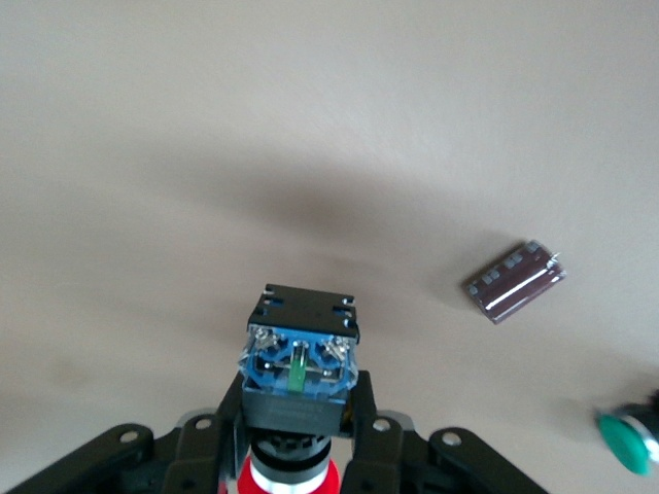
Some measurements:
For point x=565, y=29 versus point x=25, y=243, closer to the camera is point x=565, y=29.
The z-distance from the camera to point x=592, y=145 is 9.6 in.
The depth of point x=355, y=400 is 5.3 in.
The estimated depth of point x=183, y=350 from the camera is 11.2 in.
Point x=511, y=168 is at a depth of 9.8 in.
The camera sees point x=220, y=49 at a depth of 9.4 in.
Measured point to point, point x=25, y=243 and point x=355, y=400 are 10.3 in apart.
